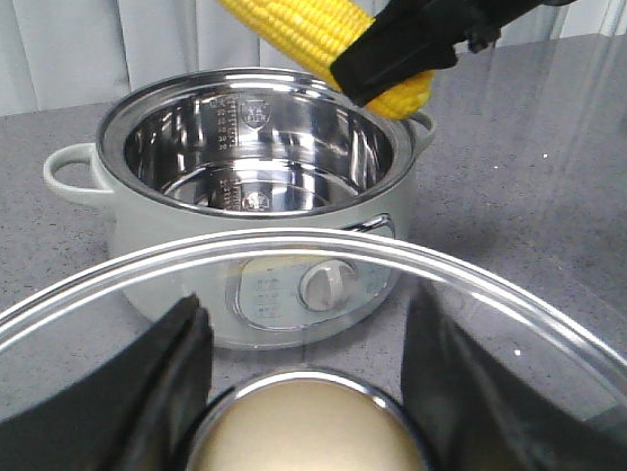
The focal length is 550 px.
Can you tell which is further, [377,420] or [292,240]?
[292,240]

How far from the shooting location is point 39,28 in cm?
65.1

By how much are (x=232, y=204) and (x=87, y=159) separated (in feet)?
0.465

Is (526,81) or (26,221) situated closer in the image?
(26,221)

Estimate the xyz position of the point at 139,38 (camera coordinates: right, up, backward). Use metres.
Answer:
(-0.224, 0.253, -0.708)

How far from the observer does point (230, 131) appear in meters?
0.515

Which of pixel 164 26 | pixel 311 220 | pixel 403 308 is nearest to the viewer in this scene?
pixel 311 220

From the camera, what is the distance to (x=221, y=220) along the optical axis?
1.073 feet

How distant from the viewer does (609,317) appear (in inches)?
18.37

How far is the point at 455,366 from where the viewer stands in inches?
3.71

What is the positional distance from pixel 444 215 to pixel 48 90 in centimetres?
51.3

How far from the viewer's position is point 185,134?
489 mm

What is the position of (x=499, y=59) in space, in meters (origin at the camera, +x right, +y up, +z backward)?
(0.333, 0.316, -0.982)

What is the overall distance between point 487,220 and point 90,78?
1.721 ft

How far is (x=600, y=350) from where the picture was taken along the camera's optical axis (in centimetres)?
16.6

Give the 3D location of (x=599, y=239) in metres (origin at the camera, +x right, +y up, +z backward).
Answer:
(0.286, -0.004, -0.554)

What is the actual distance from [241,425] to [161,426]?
0.047ft

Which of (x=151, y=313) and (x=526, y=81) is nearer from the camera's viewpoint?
(x=151, y=313)

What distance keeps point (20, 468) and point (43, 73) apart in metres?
0.727

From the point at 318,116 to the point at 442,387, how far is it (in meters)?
0.428

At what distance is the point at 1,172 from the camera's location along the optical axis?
594 mm

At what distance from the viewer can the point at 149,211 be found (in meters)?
0.343

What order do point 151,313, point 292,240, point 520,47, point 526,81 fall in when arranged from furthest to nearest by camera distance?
point 520,47 > point 526,81 > point 151,313 > point 292,240
